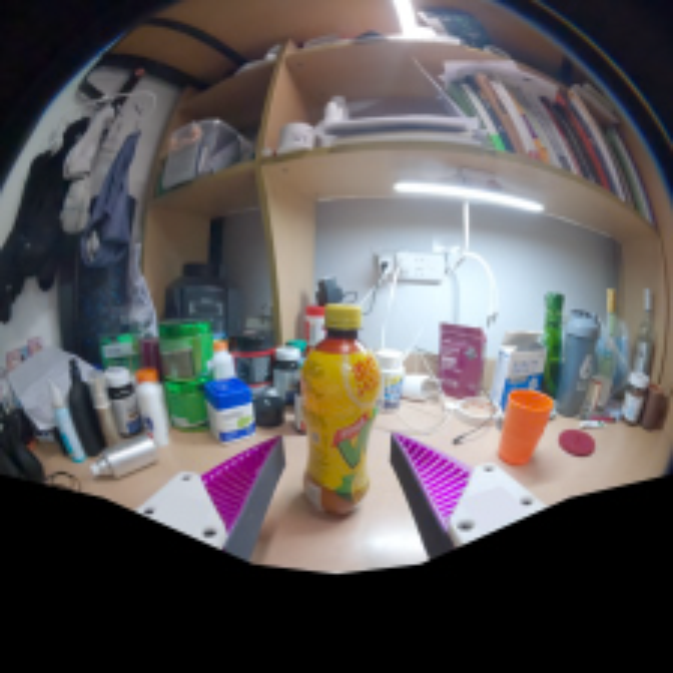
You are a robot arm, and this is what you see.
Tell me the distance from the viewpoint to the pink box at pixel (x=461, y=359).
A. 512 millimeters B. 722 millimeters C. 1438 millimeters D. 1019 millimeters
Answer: A
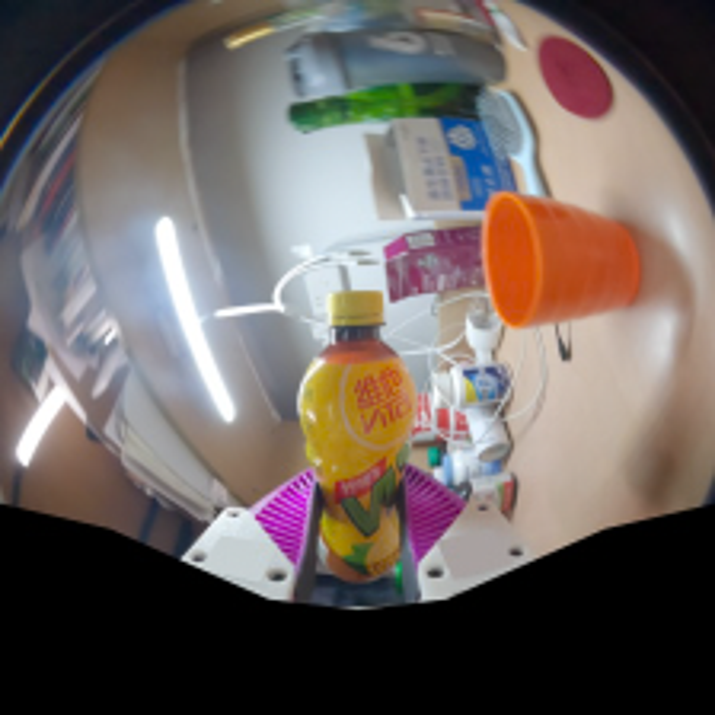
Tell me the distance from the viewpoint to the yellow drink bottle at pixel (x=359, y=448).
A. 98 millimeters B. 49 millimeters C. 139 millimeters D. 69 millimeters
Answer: A
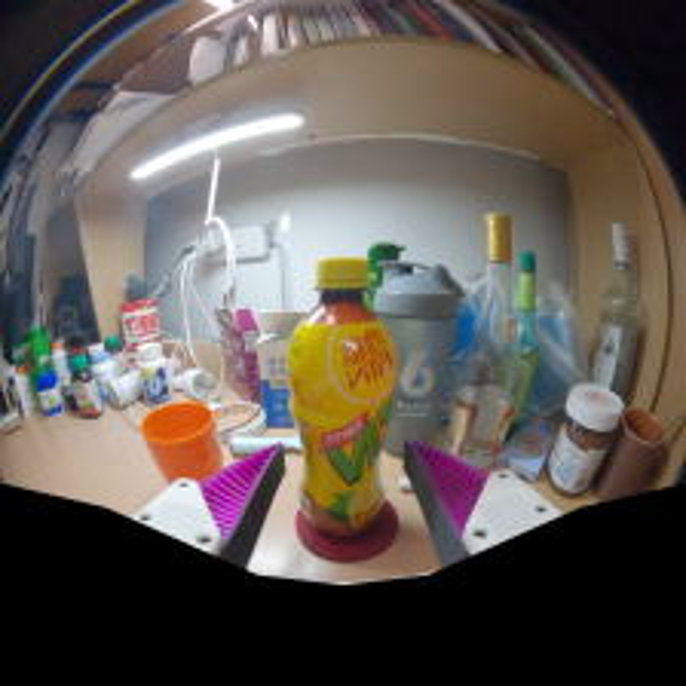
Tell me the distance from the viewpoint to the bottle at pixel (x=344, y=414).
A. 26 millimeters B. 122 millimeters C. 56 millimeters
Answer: B
